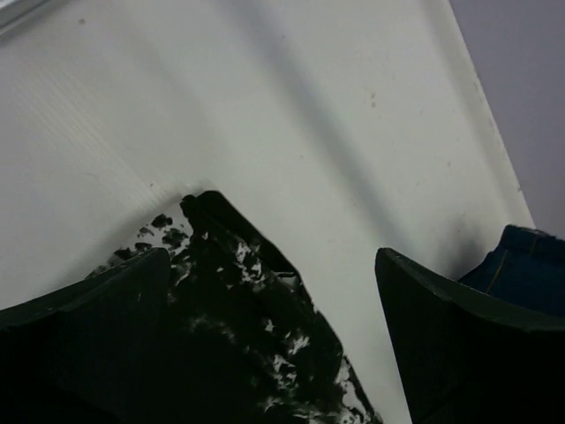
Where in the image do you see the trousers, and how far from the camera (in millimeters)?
(256, 353), 303 millimeters

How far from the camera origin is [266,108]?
345 mm

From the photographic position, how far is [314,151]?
379mm

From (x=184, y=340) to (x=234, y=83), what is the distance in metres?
0.234

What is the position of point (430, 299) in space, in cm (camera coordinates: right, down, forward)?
(3.9, 2.3, 9.3)

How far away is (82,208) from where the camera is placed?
0.260 meters

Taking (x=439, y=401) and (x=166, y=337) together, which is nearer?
(x=439, y=401)

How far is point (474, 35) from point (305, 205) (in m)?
0.431

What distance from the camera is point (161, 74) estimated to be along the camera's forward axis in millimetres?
290

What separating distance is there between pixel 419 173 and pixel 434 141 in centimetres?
6.0

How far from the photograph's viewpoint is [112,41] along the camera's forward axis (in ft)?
0.885

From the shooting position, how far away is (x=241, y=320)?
29.3 centimetres

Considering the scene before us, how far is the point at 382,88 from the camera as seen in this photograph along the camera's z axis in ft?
1.434

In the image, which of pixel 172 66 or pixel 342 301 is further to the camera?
pixel 342 301

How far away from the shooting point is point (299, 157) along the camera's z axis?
1.209ft

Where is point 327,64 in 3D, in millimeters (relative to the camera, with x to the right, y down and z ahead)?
(48, -172, 387)

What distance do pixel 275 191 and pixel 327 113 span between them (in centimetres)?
11.2

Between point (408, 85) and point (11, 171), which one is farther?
point (408, 85)
